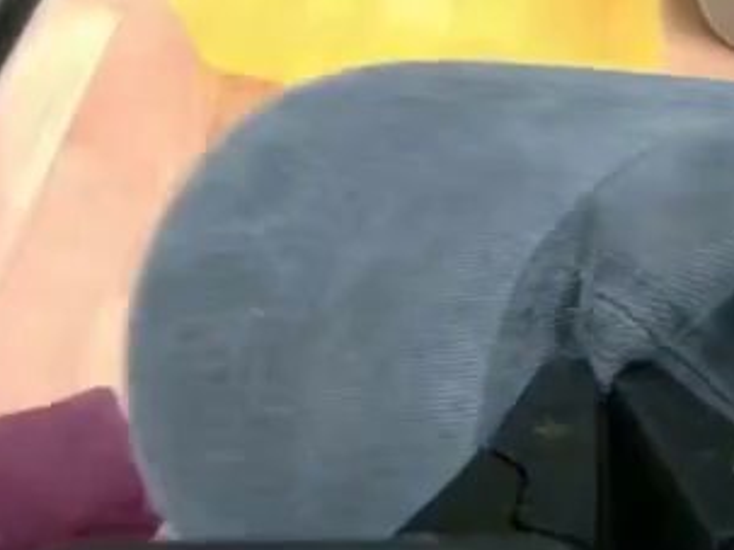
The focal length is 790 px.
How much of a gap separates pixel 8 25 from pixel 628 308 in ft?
1.456

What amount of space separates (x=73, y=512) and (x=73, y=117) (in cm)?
21.8

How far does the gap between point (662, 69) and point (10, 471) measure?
0.381 m

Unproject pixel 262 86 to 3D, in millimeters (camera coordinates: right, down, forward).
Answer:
(-54, -102, 436)

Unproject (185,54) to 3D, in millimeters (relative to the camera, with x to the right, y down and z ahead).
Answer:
(-96, -121, 446)

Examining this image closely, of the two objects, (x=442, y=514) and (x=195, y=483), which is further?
(x=195, y=483)

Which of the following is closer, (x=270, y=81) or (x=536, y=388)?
(x=536, y=388)

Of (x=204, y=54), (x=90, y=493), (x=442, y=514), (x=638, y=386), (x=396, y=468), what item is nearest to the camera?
(x=442, y=514)

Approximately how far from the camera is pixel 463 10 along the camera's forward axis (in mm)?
463

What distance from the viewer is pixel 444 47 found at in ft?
1.471

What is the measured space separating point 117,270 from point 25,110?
10.8 centimetres

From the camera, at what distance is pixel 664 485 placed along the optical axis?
6.6 cm

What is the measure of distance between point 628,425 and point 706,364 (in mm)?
29

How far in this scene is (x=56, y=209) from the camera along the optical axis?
399 mm

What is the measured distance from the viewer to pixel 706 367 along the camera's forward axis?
10.0cm

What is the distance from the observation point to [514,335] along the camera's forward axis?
0.335 feet

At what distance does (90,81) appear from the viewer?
43.7cm

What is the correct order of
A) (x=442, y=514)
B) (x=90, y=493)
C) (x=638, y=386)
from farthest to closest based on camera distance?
(x=90, y=493)
(x=638, y=386)
(x=442, y=514)

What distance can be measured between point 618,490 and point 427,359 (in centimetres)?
3.3

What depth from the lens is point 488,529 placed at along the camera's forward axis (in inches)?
2.31

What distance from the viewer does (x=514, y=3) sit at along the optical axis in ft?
1.530

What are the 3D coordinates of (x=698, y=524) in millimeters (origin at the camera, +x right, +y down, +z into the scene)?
(26, 20, 58)

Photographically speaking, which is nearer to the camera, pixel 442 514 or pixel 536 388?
pixel 442 514
